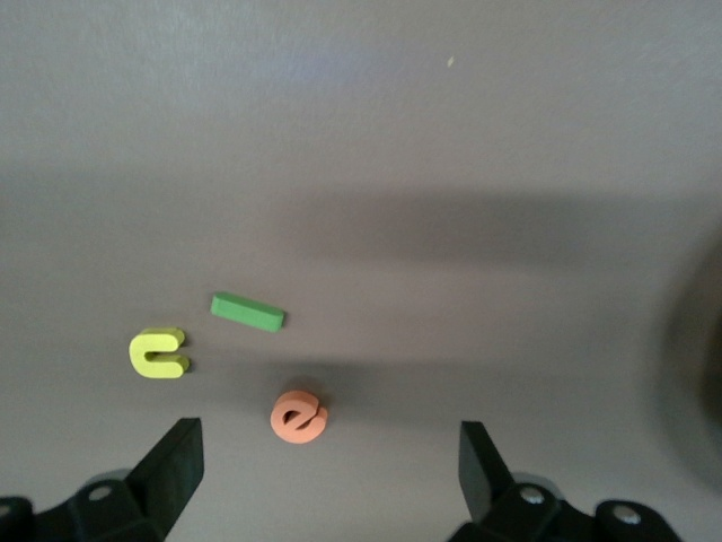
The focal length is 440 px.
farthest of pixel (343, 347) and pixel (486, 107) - Pixel (343, 347)
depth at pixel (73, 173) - 18.3 centimeters
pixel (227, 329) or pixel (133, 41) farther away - Pixel (227, 329)
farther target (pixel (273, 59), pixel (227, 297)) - Pixel (227, 297)
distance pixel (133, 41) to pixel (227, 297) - 10.8 centimeters
